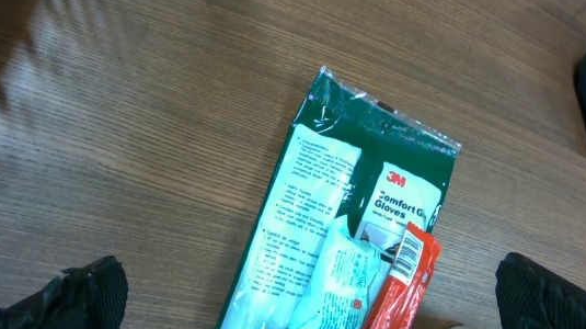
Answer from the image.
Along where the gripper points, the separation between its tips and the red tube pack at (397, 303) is 0.084m.
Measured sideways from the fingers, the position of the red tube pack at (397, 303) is 0.052m to the right.
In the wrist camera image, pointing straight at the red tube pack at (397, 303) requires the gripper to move down.
